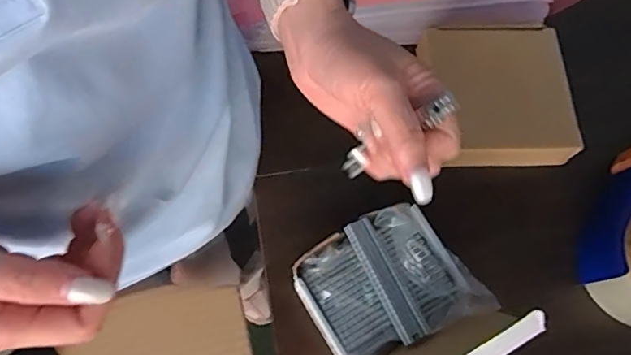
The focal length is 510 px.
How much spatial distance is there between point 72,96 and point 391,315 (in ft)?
0.885

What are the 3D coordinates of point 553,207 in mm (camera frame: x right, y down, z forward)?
(226, 28, 493)

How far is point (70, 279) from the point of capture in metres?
0.222

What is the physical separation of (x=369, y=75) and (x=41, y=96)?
0.154 meters

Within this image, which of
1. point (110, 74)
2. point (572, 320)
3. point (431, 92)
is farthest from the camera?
point (572, 320)

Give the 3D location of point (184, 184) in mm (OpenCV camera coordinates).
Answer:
(-90, 5, 350)

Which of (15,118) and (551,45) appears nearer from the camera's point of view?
(15,118)

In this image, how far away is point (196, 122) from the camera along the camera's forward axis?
33.6 centimetres

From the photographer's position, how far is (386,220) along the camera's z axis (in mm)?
414

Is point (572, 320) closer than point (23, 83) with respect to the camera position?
No

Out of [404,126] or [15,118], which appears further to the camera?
[404,126]

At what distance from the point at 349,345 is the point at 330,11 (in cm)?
24.3

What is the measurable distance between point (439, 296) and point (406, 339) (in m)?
0.041

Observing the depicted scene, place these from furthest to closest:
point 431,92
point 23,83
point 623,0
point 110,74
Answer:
1. point 623,0
2. point 431,92
3. point 110,74
4. point 23,83

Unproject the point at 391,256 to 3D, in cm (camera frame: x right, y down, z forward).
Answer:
(6.0, 6.2, 41.1)

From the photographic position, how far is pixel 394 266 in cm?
40.6

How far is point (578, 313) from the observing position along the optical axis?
46.7cm

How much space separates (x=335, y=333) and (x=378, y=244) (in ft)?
0.248

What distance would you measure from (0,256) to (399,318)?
0.891ft

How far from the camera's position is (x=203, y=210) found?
390mm

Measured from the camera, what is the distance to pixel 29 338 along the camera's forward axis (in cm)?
22.0

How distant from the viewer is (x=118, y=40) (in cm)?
24.1

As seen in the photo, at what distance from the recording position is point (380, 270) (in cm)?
40.3
